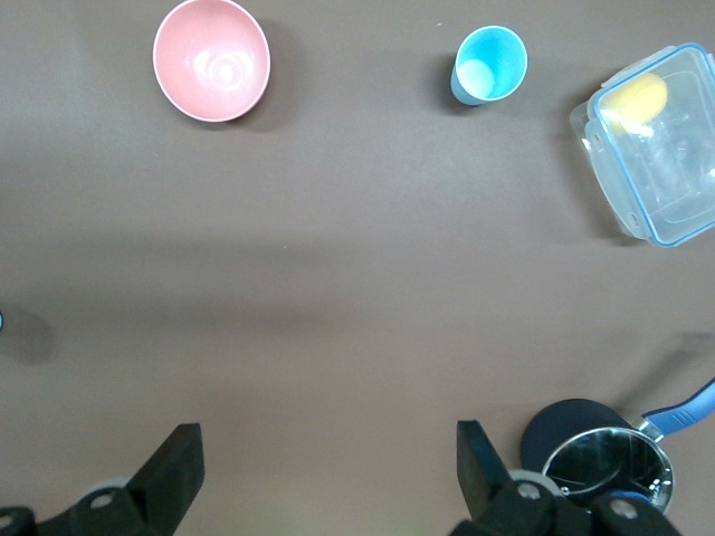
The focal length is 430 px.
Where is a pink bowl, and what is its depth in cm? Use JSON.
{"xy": [212, 56], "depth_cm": 50.3}
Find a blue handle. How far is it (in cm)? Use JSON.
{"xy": [671, 419], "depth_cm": 50.2}
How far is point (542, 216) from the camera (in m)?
0.539
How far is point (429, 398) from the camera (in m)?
0.612
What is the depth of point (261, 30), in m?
0.494
